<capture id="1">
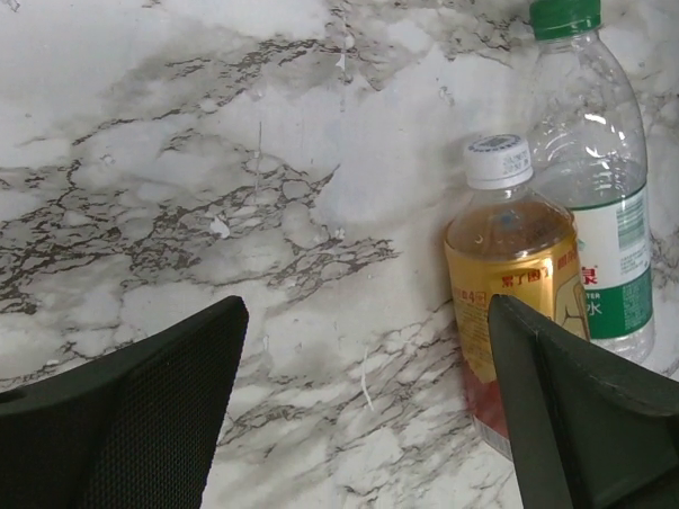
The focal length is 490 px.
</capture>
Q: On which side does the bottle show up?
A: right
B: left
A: A
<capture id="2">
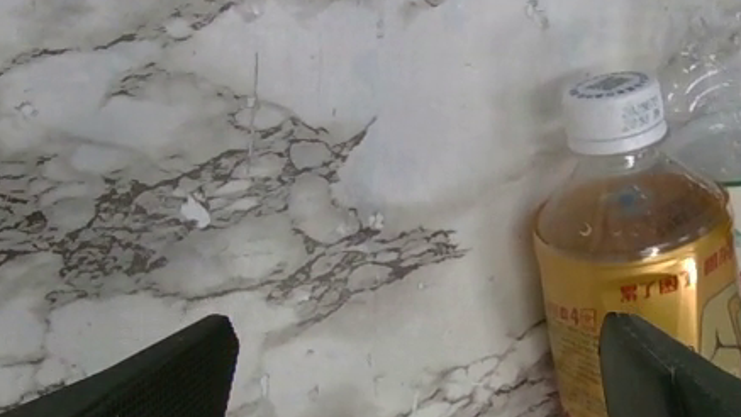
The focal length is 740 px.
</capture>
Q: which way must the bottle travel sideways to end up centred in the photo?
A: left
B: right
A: A
